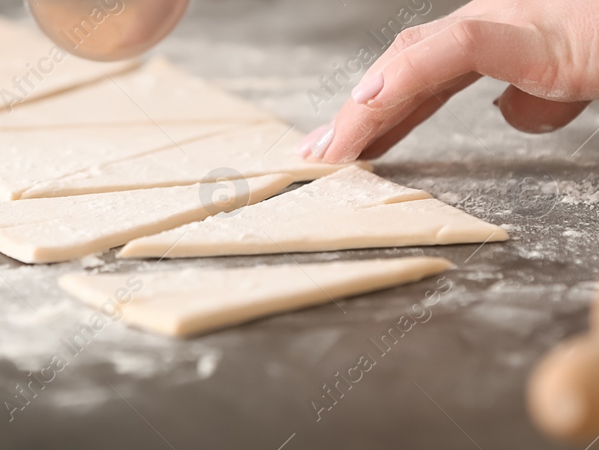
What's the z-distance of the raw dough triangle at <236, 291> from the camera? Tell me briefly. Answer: 62.1 centimeters or so.
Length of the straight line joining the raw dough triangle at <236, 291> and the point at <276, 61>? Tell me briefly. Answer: 28.0 centimeters or so.
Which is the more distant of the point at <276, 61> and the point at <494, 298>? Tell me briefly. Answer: the point at <276, 61>
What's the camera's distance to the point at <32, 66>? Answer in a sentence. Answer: The depth is 85.5 centimeters.
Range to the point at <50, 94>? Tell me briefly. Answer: About 82.5 centimeters.
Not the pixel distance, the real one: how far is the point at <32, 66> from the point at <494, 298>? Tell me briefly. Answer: Looks like 31.8 centimeters.
